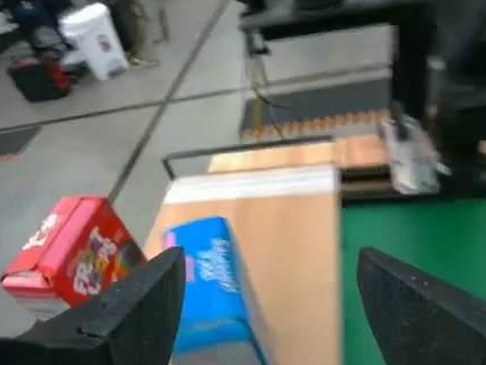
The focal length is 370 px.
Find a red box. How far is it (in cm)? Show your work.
Pixel: (81, 252)
Opposite edges: (11, 293), (119, 219)
Apparent size = sqrt((119 - 11)^2 + (293 - 219)^2) = 131 px
True size ≈ 7.9 cm
Distance from the camera = focal length * true size / apparent size = 370 * 7.9 / 131 = 22.3 cm
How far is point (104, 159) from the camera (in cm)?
251.7
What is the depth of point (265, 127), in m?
2.301
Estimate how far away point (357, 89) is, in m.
2.382
